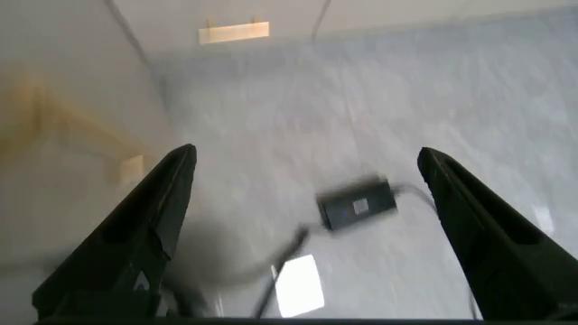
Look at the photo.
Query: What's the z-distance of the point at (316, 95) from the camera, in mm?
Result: Around 836 mm
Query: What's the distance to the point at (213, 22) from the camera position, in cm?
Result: Around 61.3 cm
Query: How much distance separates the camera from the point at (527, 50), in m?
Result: Around 0.945 m
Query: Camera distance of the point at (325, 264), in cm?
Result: Around 77.4 cm
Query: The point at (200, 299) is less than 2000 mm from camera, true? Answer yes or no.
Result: Yes
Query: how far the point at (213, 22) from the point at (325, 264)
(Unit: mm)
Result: Around 642 mm
